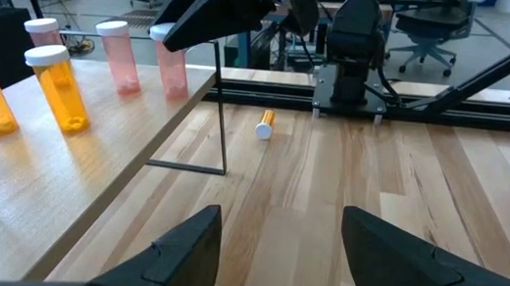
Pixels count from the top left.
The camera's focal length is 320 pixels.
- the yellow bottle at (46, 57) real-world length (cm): 6.4
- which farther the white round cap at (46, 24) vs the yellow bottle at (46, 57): white round cap
